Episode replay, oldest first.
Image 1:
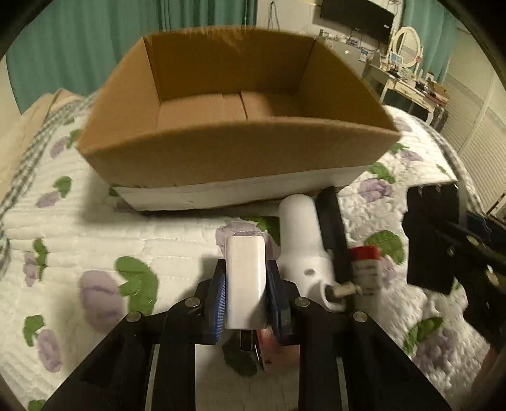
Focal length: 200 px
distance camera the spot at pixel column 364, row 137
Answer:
around 0.099 m
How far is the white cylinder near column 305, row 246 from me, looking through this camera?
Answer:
around 0.129 m
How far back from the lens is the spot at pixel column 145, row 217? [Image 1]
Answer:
around 0.144 m
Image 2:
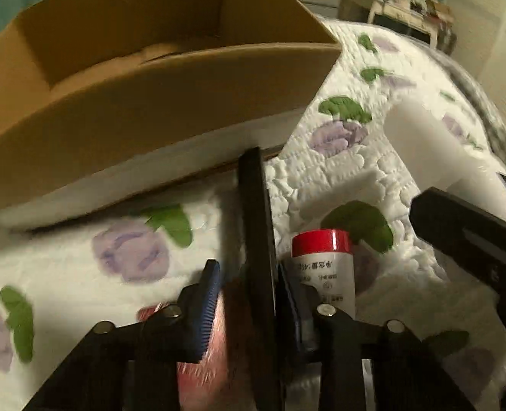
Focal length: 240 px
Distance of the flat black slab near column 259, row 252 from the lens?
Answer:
around 0.110 m
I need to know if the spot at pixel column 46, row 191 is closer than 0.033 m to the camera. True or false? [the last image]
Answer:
false
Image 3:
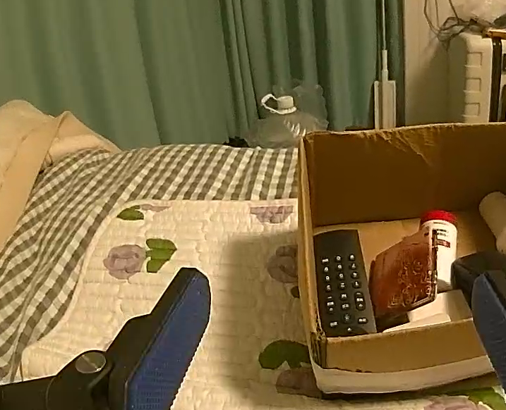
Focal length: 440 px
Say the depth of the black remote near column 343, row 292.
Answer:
around 0.341 m
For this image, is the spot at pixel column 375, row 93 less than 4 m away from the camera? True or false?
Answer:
true
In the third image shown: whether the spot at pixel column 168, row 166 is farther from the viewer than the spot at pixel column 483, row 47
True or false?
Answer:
false
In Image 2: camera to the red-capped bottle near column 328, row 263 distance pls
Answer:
around 0.104 m
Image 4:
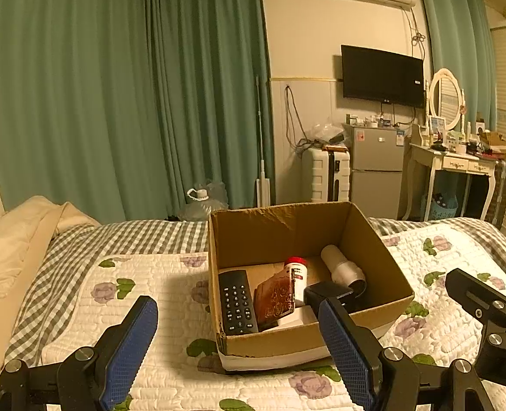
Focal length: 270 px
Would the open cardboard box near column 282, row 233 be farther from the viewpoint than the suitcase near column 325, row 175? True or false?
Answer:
false
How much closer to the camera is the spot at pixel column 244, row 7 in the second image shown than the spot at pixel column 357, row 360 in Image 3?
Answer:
0.090 m
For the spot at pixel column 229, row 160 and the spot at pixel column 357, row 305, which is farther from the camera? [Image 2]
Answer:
the spot at pixel column 229, row 160
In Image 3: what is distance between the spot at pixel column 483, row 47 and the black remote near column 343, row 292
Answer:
around 1.490 m
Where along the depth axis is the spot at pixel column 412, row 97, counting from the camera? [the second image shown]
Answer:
around 0.162 m
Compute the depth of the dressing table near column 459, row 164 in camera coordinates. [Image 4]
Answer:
around 1.505 m
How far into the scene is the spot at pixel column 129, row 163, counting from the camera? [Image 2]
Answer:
around 0.099 m
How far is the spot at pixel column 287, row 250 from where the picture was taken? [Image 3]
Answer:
around 0.409 m
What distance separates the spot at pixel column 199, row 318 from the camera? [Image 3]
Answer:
around 0.115 m
